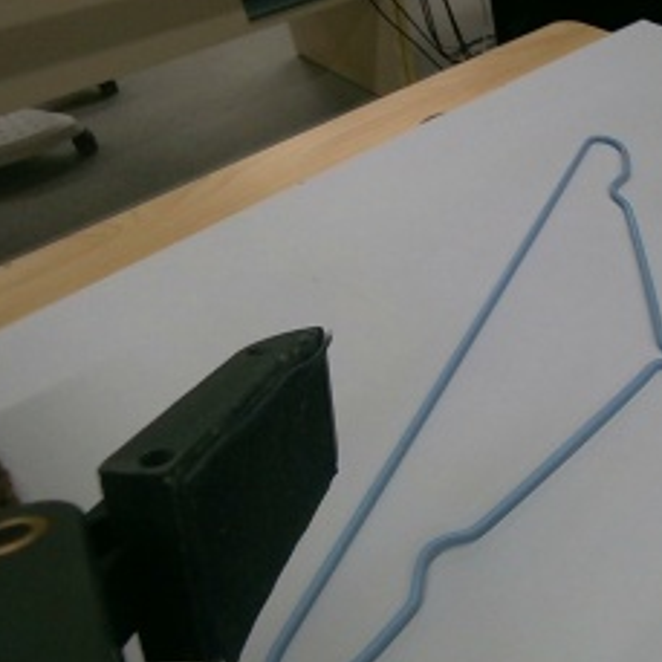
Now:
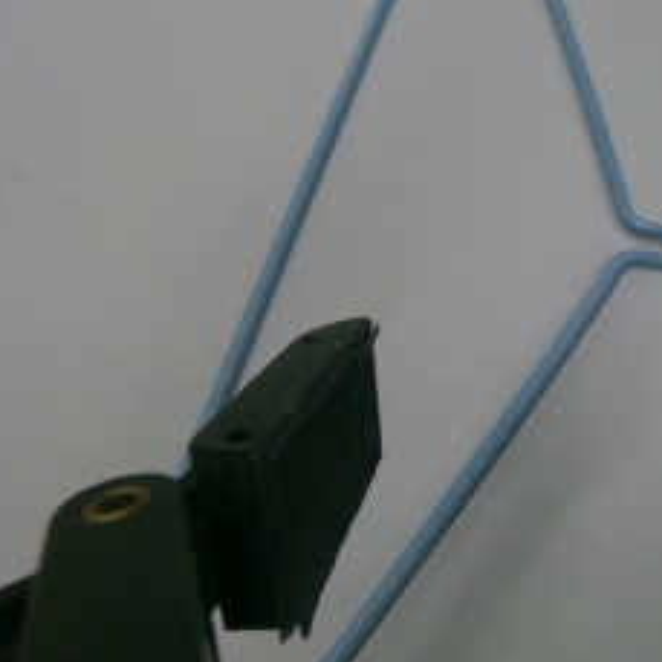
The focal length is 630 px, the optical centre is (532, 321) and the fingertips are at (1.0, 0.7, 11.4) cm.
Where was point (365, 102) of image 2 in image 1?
[525, 269]
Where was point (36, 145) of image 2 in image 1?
[344, 265]
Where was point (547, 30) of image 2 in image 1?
[628, 246]
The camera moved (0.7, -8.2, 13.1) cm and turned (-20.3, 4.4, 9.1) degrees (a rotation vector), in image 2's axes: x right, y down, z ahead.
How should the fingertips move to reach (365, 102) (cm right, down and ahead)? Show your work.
In image 1: (525, 269)
Lens distortion: small
Without the rotation = (525, 269) rotated by (20.3, -4.4, -9.1) degrees = (445, 33)
Parallax in x = 445 − 365 = 80 px
Pixels from centre = 445 − 532 = -87 px
Depth = (focal length × move right − pixels from centre × move ahead) / parallax = (630 × 0.7 − (-87) × 13.1) / 80 = (441 − (-1139.7)) / 80 = 1580.7 / 80 = 19.8 cm
Right of the camera = (x − centre x) × depth / focal length = (365 − 532) × 19.8 / 630 = -5.2 cm
Down from the camera = (y − centre y) × depth / focal length = (102 − 321) × 19.8 / 630 = -6.9 cm
Offset = (right, down, depth) − fingertips = (-5.2, -6.9, 19.8) − (1.0, 0.7, 11.4) = (-6.2, -7.6, 8.4) cm
Is that point where the fingertips would close? no
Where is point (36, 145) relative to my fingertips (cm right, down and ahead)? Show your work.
In image 1: (344, 265)
Lens distortion: small
Without the rotation = (344, 265) rotated by (20.3, -4.4, -9.1) degrees = (242, 58)
Parallax in x = 242 − 36 = 206 px
Pixels from centre = 242 − 532 = -290 px
Depth = (focal length × move right − pixels from centre × move ahead) / parallax = (630 × 0.7 − (-290) × 13.1) / 206 = (441 − (-3799)) / 206 = 4240 / 206 = 20.6 cm
Right of the camera ≈ -16.4 cm
Down from the camera ≈ -5.8 cm
Offset = (right, down, depth) − fingertips = (-16.4, -5.8, 20.6) − (1.0, 0.7, 11.4) = (-17.4, -6.5, 9.2) cm
Is that point where the fingertips would close? no
